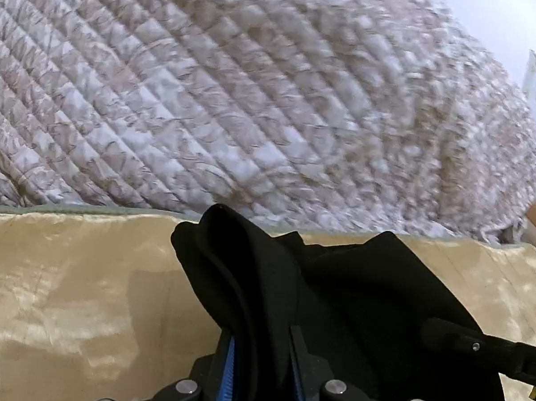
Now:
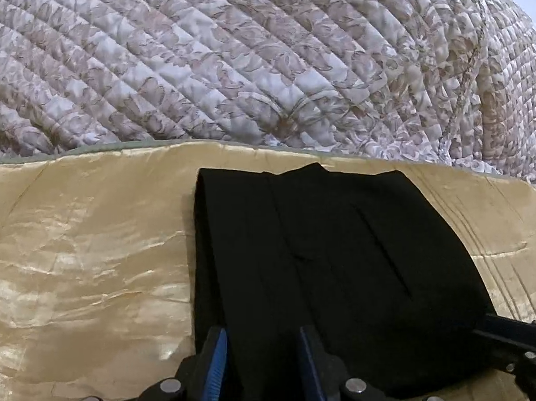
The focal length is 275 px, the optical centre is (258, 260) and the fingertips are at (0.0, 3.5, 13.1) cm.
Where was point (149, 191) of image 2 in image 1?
[110, 270]
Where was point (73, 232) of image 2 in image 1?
[41, 304]
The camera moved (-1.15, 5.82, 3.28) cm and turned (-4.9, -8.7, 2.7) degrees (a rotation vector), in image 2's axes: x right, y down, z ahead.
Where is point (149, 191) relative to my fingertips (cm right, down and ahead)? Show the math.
Same point in image 1: (110, 270)
Lens distortion: too large to triangulate
Depth ~ 23.5 cm
Right of the camera ~ -10.1 cm
Down from the camera ~ -6.4 cm
From the fingertips = (right, down, depth) - fingertips = (-10.1, -6.4, 23.5) - (0.0, 3.5, 13.1) = (-10.1, -9.9, 10.4) cm
Between the fingers? no
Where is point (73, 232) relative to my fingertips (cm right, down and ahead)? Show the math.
Same point in image 1: (41, 304)
Lens distortion: too large to triangulate
Depth ~ 20.1 cm
Right of the camera ~ -16.3 cm
Down from the camera ~ -2.5 cm
From the fingertips = (right, down, depth) - fingertips = (-16.3, -2.5, 20.1) - (0.0, 3.5, 13.1) = (-16.3, -6.0, 7.0) cm
Between the fingers? no
